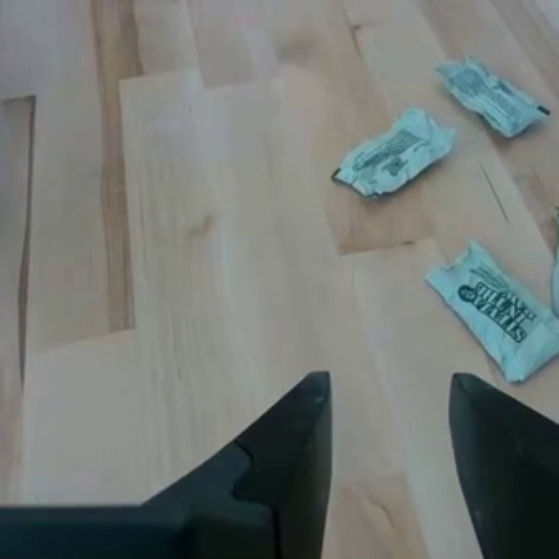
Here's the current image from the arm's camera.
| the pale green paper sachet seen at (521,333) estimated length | 0.05m |
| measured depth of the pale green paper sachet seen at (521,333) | 0.21m |
